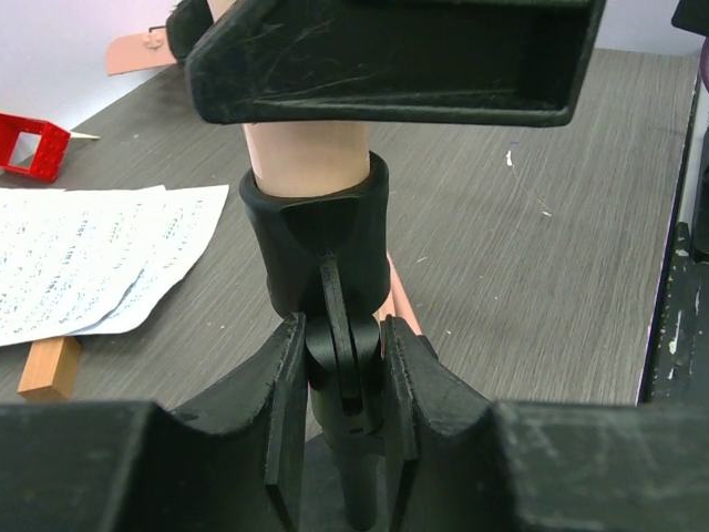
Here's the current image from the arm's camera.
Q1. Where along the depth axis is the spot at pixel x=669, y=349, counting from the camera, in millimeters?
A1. ~326 mm

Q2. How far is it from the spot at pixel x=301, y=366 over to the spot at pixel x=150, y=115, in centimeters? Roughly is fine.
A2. ~62 cm

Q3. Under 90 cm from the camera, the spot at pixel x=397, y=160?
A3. yes

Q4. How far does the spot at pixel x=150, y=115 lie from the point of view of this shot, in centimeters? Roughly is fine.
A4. ~64 cm

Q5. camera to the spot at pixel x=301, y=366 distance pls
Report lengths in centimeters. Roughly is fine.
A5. ~12 cm

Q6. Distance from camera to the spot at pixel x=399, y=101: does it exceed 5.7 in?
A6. no

